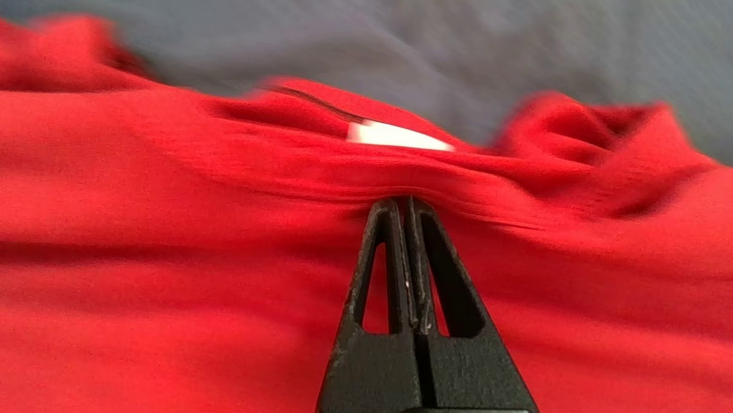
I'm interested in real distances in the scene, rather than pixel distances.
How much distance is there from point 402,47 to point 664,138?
0.314 feet

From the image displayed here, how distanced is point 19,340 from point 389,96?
13.2cm

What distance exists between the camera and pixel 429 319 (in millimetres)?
82

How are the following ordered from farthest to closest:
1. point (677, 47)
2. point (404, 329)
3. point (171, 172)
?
point (677, 47) > point (171, 172) > point (404, 329)

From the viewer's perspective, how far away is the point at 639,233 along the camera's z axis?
0.110 m

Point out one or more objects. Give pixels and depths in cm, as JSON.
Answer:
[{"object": "white neck label", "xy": [397, 136], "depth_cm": 12.2}]

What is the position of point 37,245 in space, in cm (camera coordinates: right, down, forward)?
(-8.6, 1.0, 10.3)

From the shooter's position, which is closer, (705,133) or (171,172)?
(171,172)

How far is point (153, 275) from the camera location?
0.352 feet

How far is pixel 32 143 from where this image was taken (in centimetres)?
9.7

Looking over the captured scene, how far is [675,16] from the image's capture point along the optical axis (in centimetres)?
19.3

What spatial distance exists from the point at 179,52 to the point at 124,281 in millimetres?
83

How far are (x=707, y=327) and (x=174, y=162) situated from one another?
16.2 centimetres

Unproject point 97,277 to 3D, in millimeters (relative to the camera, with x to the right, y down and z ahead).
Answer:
(-71, 19, 105)

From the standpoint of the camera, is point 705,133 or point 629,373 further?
point 705,133

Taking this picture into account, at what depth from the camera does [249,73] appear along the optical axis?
14.2 cm

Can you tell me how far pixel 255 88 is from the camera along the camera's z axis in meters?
0.141

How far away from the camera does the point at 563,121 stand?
13.1 centimetres
